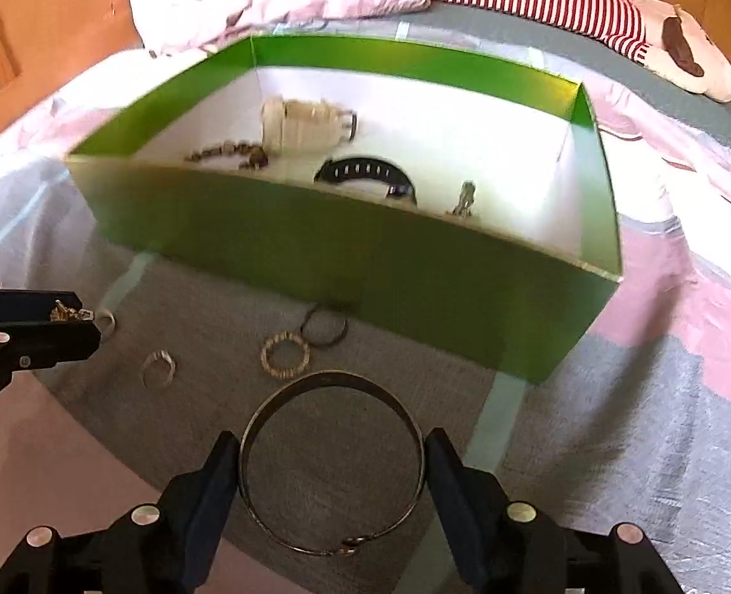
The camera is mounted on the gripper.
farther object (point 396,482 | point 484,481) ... point 396,482
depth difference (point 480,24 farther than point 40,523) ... 49.3 cm
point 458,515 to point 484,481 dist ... 1.1 cm
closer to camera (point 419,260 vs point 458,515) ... point 458,515
